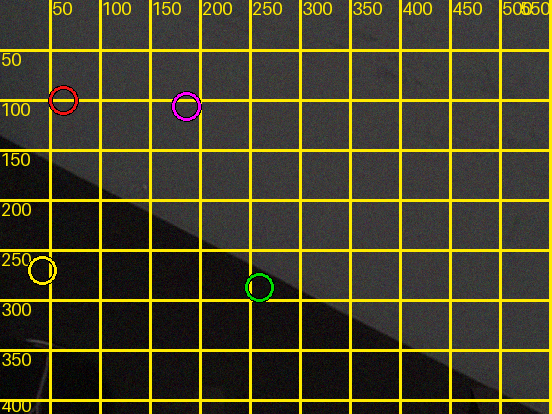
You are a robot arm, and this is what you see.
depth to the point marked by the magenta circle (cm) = 43.5
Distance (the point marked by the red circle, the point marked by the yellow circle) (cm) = 15.4
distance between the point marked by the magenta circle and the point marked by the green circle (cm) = 13.7
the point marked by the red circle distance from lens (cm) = 47.4
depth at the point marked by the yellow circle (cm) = 37.8
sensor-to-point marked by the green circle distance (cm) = 43.4
